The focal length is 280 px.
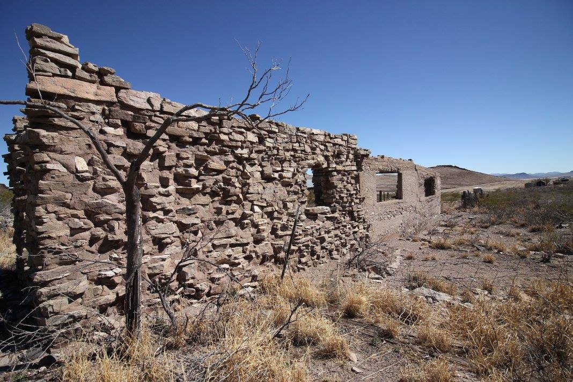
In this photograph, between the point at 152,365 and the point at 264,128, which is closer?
the point at 152,365

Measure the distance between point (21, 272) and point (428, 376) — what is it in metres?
5.70

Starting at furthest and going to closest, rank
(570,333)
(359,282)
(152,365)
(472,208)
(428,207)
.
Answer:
(472,208)
(428,207)
(359,282)
(570,333)
(152,365)

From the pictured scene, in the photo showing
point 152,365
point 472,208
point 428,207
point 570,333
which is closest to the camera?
point 152,365

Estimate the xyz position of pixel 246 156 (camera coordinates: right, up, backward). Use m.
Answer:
(-0.69, 0.59, -4.81)

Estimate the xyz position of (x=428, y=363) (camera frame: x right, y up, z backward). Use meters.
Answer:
(1.44, -1.74, -2.80)

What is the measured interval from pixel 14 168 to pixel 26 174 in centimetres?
226

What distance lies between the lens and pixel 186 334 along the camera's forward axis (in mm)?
3211

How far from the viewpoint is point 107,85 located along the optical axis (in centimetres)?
338

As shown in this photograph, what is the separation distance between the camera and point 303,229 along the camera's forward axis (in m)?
5.92

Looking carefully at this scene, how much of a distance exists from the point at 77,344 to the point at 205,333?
4.09ft

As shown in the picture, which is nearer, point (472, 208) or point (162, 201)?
point (162, 201)

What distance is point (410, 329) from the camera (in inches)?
142

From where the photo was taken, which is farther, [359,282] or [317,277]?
[317,277]

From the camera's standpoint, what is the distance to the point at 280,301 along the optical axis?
407 cm

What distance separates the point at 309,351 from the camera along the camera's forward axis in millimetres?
3102

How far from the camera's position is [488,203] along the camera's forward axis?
19.2 m

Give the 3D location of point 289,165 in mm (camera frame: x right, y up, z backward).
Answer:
(71, 521, -5676)

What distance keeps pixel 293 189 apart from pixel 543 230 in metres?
10.8

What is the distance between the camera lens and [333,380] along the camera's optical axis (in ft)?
8.89

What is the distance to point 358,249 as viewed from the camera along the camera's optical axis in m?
7.34

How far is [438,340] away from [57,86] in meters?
5.11

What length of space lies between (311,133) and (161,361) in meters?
4.94
